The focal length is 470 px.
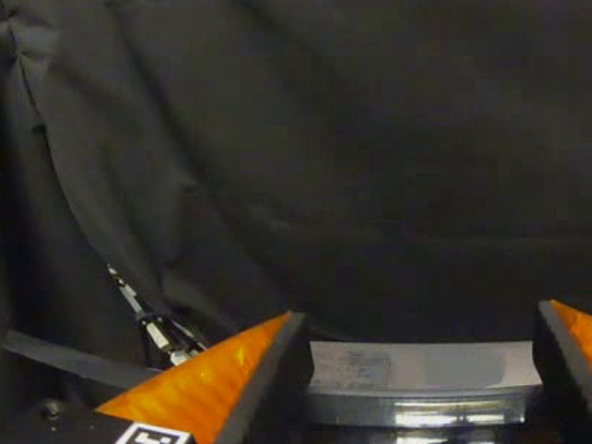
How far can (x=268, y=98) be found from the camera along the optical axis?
59.7 centimetres

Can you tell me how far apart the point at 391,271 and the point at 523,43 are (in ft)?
1.42

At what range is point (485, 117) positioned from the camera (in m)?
0.51

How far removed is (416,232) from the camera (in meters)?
0.65

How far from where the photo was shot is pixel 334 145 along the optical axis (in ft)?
1.99

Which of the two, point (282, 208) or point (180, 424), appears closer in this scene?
point (180, 424)

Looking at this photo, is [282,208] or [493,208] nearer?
[493,208]

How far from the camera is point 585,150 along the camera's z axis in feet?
1.61

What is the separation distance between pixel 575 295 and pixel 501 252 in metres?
0.17

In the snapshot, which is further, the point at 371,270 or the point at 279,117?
the point at 371,270

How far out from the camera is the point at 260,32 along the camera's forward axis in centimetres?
54.0

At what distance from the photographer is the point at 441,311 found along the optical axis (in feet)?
2.46

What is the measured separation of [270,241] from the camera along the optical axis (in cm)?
76.5

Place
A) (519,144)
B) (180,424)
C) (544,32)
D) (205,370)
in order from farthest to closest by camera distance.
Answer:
(519,144)
(544,32)
(205,370)
(180,424)

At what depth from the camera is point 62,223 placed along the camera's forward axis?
71.6cm

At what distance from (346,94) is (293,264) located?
351 mm

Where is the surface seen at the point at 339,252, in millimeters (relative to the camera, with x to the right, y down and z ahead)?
(65, 55, 730)

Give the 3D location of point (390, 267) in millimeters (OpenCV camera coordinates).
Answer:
(141, 82, 715)

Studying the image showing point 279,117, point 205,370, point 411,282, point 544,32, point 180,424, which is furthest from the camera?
point 411,282

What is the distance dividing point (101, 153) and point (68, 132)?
0.227ft

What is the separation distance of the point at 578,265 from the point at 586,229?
0.263ft

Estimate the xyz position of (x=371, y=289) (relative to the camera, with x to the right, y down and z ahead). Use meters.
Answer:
(0.117, 0.128, 0.760)

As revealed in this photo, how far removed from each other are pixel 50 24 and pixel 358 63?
17.89 inches
